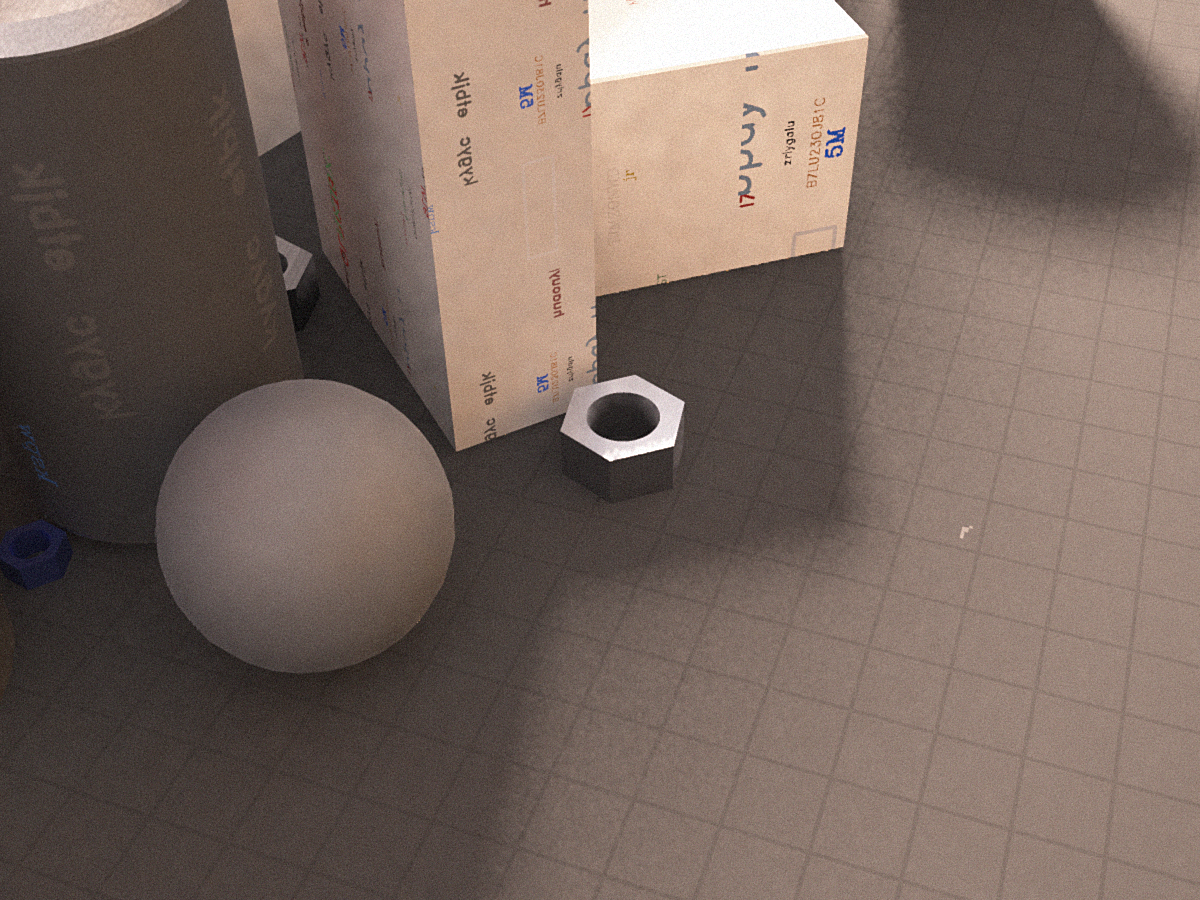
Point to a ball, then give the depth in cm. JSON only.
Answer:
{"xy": [305, 526], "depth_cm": 25.0}

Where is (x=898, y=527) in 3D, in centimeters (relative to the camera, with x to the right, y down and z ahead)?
(6.6, 1.7, 31.4)

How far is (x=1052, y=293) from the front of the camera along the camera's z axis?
14.77 inches

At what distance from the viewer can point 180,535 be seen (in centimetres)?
25.7

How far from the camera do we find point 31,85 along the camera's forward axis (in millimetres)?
235

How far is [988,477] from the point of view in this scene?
0.33 m

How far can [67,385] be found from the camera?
10.95 inches

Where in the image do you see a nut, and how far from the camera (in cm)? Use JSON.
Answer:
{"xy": [622, 417], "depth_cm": 33.3}

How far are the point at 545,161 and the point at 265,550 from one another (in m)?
0.10

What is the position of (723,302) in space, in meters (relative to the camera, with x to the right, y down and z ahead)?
(0.032, -0.039, 0.375)

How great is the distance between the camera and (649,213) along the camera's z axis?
364 millimetres

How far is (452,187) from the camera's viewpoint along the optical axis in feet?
0.94

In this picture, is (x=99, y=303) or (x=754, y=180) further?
(x=754, y=180)

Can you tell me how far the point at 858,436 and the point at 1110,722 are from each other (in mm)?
90

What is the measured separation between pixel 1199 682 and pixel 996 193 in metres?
0.17

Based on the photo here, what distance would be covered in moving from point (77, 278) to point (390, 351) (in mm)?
108

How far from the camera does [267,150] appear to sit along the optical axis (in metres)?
0.43

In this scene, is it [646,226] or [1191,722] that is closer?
[1191,722]

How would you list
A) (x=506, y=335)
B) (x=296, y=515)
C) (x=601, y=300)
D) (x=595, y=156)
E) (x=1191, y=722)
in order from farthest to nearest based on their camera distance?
(x=601, y=300) → (x=595, y=156) → (x=506, y=335) → (x=1191, y=722) → (x=296, y=515)
